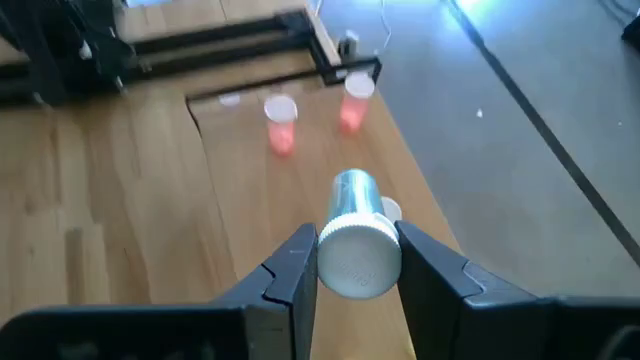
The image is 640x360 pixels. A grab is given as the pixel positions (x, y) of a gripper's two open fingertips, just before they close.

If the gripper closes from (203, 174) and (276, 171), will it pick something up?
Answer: No

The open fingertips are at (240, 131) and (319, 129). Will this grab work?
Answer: Yes

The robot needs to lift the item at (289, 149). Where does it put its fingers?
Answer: [[255, 126], [306, 129]]

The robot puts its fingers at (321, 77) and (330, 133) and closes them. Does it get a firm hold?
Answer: No

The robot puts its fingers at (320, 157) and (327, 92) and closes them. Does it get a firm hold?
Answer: No

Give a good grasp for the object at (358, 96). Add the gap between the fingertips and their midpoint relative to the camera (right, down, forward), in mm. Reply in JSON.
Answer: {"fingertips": [[330, 97], [377, 112]], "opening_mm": 47, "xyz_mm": [27, -72, 314]}

